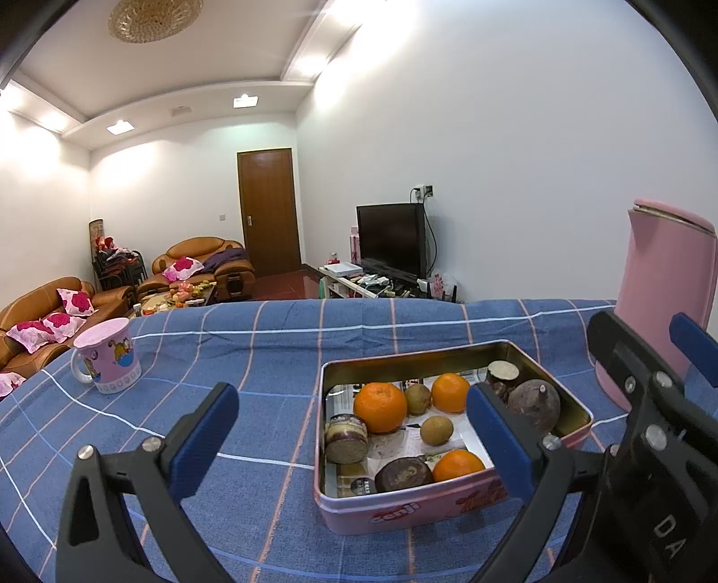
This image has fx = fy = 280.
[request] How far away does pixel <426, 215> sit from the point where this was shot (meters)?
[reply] 1.611m
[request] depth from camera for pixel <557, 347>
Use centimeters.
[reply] 27.3cm
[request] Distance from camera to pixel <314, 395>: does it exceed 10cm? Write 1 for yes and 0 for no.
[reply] 1
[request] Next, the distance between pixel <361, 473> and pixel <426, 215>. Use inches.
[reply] 65.2in
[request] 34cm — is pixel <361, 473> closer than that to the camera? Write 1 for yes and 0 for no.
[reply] 1
